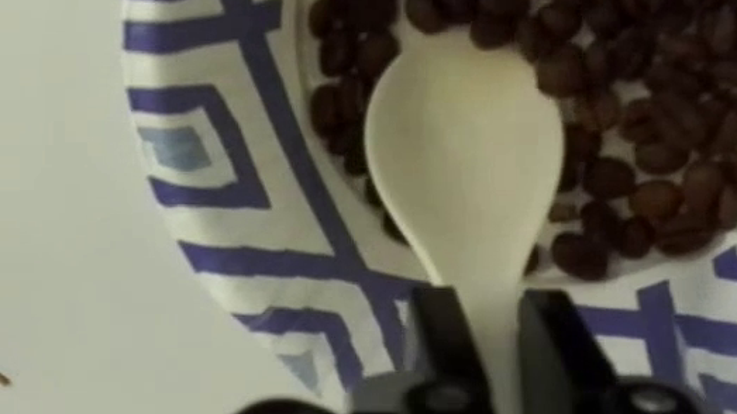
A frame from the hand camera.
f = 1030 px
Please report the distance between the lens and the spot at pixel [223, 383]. approximately 24.6 cm
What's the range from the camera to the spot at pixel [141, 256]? approximately 24.1 cm
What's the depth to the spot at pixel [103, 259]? approximately 24.4 cm
